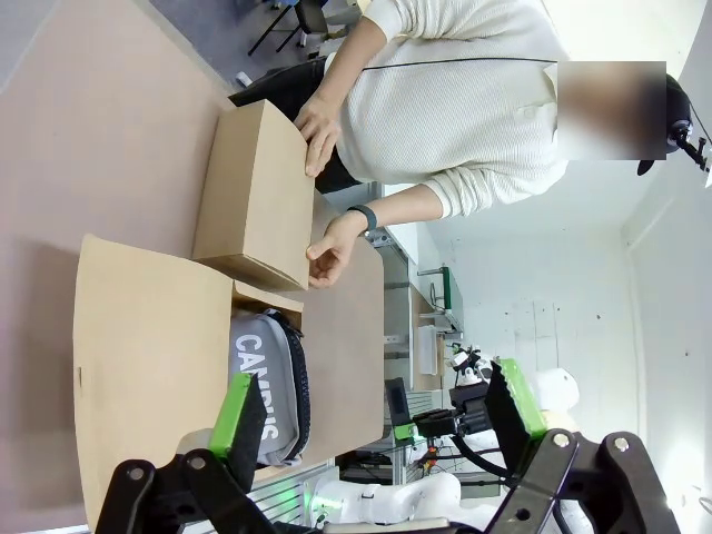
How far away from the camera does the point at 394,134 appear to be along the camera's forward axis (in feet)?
2.68

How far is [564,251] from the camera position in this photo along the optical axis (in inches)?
135.18

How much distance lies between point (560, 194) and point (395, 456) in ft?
8.07

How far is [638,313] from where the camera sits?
9.842 feet

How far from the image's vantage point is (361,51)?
70.7 centimetres

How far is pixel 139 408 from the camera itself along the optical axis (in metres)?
0.30

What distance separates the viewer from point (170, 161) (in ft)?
1.54

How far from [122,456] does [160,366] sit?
9.3 cm

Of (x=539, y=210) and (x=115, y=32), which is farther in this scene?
(x=539, y=210)

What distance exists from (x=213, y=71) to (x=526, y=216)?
280.2 cm

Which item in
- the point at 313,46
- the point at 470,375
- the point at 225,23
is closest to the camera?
the point at 470,375

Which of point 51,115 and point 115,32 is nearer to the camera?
point 51,115

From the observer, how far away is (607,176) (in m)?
2.71

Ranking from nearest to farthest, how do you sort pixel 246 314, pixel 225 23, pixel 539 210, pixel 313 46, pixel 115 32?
pixel 115 32, pixel 246 314, pixel 225 23, pixel 313 46, pixel 539 210

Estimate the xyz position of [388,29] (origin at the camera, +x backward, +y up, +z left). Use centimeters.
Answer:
(-69.1, 47.7, -6.4)

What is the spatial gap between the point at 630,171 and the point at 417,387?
2.37 m

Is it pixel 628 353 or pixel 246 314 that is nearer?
pixel 246 314

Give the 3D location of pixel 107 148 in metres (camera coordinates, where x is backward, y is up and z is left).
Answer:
(-0.373, 0.138, 0.275)

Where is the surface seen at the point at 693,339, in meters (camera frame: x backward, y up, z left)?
(-2.016, -0.453, -2.285)

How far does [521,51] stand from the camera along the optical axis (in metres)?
0.67

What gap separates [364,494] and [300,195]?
0.81 meters

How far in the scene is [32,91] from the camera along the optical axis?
0.895 ft

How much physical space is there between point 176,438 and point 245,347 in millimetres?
212
